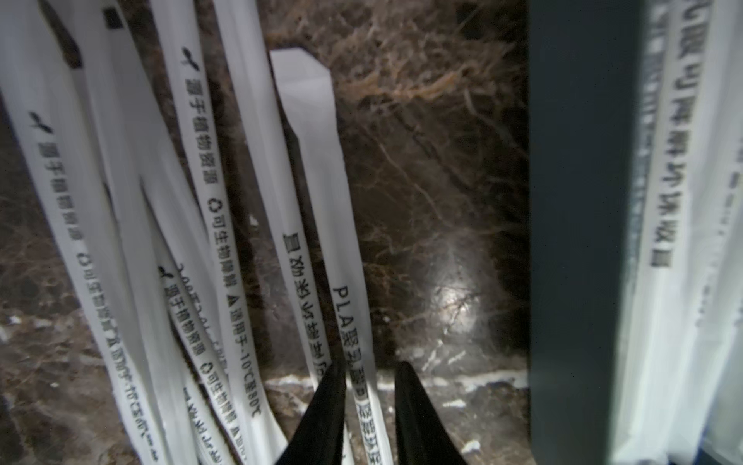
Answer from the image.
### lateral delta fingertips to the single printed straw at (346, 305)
The lateral offset of the single printed straw at (346, 305) from the gripper fingertips is 0.7cm left.

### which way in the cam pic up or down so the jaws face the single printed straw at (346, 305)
In the camera picture, the jaws need to travel toward the single printed straw at (346, 305) by going up.

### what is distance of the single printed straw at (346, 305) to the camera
Judging by eye, the single printed straw at (346, 305) is 9.1cm from the camera.

